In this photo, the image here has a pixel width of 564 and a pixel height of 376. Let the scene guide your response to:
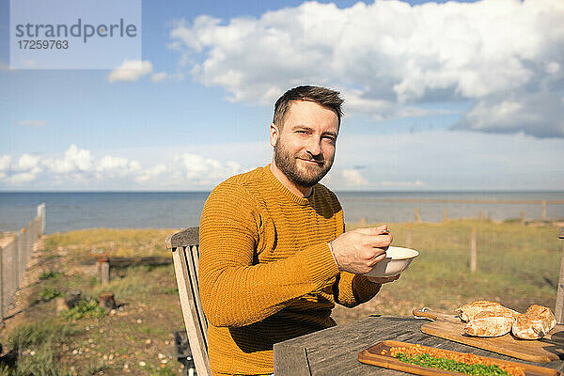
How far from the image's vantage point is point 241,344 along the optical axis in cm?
203

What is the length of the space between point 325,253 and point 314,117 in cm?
71

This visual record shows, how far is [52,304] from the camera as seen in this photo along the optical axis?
7.11 meters

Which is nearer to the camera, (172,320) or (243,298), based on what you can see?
(243,298)

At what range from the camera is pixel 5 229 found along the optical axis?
3303 centimetres

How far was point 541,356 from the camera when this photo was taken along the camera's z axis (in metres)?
1.51

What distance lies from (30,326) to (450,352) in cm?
514

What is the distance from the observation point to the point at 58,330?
217 inches

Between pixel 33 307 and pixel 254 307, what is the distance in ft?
20.9

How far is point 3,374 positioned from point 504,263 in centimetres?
1029

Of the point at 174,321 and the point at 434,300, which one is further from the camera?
the point at 434,300

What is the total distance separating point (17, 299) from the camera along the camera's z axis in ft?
24.1

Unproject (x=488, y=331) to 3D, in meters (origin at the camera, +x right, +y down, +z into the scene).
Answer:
(0.74, 0.51, 1.72)

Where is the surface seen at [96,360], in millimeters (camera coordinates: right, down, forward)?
(-1859, 1728, 4812)

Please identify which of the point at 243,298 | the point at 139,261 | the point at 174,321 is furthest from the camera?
the point at 139,261

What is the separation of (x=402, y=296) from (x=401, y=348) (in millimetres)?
6790

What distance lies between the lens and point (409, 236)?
12.9m

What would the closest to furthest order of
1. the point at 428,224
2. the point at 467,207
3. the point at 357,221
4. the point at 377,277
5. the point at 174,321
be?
the point at 377,277 → the point at 174,321 → the point at 428,224 → the point at 357,221 → the point at 467,207

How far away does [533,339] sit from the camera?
1.71m

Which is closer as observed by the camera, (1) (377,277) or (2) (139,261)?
(1) (377,277)

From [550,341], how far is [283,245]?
41.7 inches

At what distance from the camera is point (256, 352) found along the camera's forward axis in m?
2.03

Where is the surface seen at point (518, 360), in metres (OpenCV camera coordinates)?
(0.76, 0.55, 1.55)
